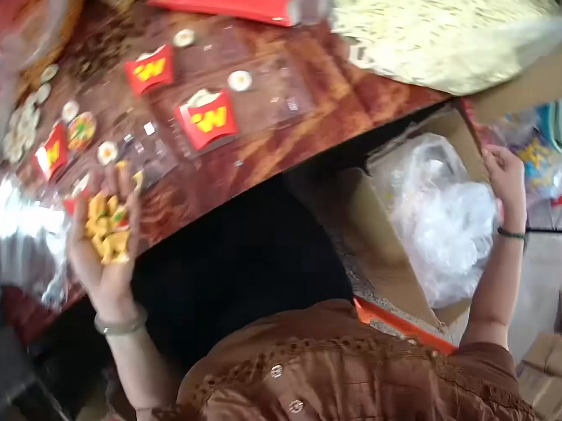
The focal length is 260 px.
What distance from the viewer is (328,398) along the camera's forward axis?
16.0 cm

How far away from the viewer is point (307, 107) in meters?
0.38

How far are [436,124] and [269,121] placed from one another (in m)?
0.77

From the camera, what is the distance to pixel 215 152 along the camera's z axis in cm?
35.2

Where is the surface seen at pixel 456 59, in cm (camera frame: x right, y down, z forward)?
(30.5, -28.6, 33.3)

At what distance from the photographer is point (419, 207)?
68.0cm

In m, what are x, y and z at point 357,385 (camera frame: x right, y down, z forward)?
(0.057, 0.142, 0.167)

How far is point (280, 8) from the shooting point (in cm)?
37.0

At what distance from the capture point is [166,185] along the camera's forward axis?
0.34 m

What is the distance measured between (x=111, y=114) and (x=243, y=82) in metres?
0.21

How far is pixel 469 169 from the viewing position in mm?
788

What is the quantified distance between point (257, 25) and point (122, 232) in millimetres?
392

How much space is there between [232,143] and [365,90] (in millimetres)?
245

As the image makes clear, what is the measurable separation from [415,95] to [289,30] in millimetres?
275

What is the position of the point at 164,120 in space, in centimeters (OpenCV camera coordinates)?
(-17.2, -13.0, 33.3)

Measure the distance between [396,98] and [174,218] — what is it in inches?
16.88

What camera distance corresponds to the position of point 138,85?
324 millimetres

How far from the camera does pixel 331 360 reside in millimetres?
189
